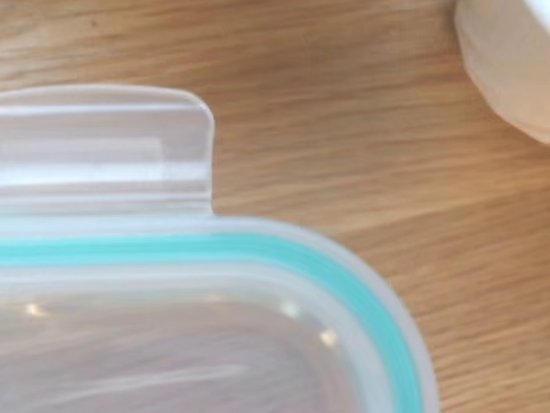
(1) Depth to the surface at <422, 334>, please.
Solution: approximately 218 mm
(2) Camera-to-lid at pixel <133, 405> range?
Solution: approximately 217 mm
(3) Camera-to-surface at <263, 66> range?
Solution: approximately 226 mm
